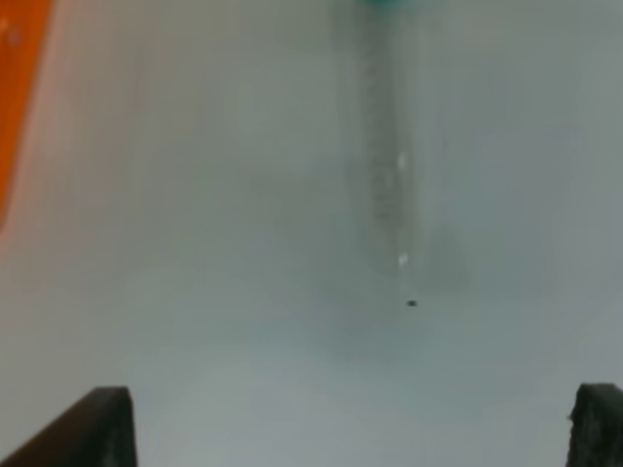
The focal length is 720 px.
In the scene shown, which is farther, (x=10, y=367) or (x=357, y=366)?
(x=10, y=367)

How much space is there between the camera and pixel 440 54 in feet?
0.881

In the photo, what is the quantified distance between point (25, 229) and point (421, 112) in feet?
0.526

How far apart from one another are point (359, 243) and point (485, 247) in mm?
46

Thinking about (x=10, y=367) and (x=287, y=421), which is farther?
(x=10, y=367)

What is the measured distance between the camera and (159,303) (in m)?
0.279

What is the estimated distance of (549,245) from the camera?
25.5 centimetres

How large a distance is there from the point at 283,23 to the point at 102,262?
11.5 centimetres

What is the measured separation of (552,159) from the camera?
258 mm

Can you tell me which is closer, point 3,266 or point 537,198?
point 537,198

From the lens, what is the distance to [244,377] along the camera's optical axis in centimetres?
27.0

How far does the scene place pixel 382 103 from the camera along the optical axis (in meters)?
0.271

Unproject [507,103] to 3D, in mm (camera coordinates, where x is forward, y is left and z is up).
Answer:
(263, -70, 47)

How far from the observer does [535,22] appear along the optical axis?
0.865 feet

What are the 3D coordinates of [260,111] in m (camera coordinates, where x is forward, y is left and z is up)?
(0.278, 0.019, 0.046)

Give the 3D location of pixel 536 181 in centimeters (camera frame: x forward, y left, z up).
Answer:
(25.8, -8.0, 1.8)

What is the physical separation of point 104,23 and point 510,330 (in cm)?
19.5

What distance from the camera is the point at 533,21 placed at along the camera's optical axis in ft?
0.865

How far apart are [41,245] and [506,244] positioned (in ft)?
0.583

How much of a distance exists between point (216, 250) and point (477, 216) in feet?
0.321

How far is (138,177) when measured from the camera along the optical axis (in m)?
0.285
